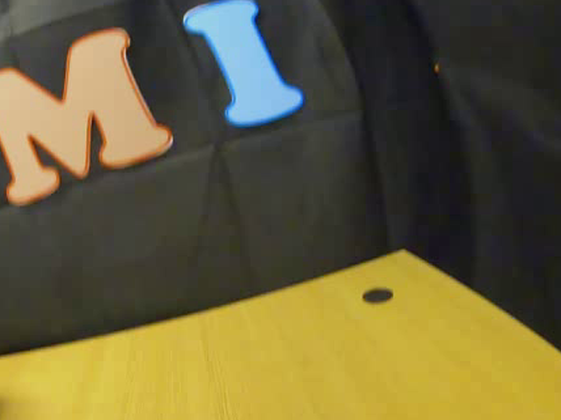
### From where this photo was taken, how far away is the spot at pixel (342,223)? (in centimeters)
97.4 cm

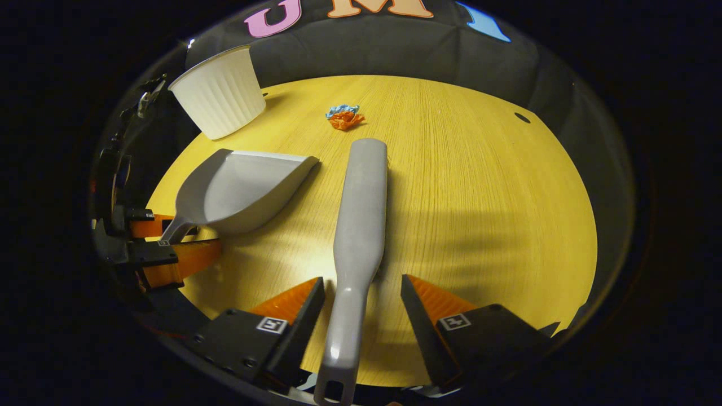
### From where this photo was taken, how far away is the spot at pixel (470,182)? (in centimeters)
20.0 cm

